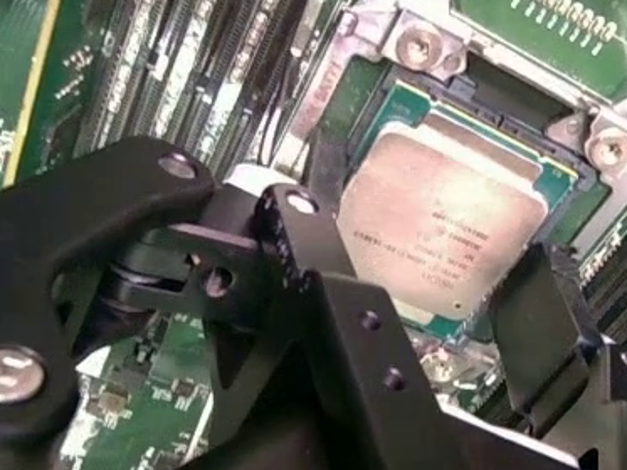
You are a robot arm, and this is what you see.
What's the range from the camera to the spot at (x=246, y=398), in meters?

0.101 m

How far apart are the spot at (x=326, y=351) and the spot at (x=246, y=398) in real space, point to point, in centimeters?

2.5 cm

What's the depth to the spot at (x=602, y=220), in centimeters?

14.7 cm

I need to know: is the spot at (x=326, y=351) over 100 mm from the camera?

No

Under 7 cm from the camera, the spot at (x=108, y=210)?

No

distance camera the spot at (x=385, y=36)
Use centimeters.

13.0 cm

